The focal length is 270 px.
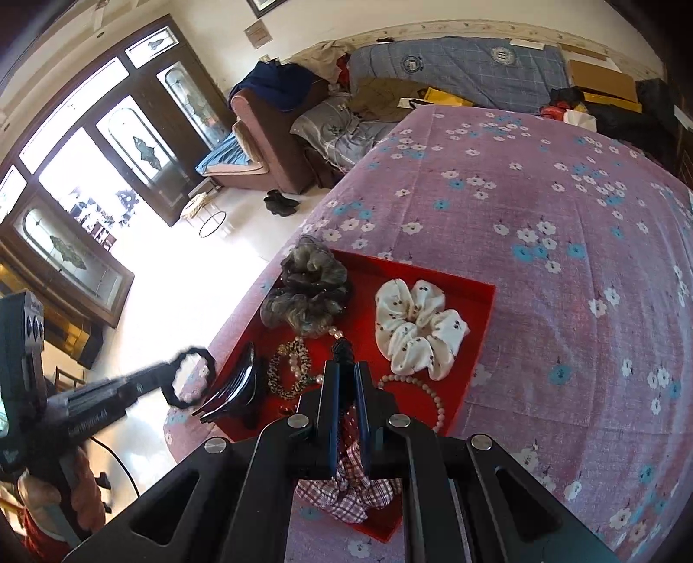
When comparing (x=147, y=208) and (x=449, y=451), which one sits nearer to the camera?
(x=449, y=451)

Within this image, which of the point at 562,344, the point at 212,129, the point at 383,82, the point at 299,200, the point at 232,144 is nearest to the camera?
the point at 562,344

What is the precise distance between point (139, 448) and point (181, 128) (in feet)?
11.19

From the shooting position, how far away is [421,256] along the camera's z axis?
301mm

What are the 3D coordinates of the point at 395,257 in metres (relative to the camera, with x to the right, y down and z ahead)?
(0.064, -0.049, 0.312)

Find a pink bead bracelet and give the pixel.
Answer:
(416,390)

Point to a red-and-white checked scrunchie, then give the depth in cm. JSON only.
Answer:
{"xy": [351, 490], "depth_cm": 16.1}

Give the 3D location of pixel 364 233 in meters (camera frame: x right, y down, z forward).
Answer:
(0.030, -0.088, 0.352)

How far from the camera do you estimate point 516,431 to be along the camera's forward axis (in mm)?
171

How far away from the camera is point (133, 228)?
3078 millimetres

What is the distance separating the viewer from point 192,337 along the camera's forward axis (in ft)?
5.17

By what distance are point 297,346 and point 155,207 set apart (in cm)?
342.7

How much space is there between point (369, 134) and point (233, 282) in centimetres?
126.1

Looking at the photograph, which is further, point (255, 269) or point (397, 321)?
point (255, 269)

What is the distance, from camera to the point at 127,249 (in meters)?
2.95

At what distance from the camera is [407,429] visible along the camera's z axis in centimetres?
7.0

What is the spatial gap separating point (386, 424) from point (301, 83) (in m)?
1.91

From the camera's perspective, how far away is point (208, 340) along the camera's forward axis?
4.906 ft

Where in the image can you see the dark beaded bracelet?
(344, 351)

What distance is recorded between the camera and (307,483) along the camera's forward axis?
15.4 cm
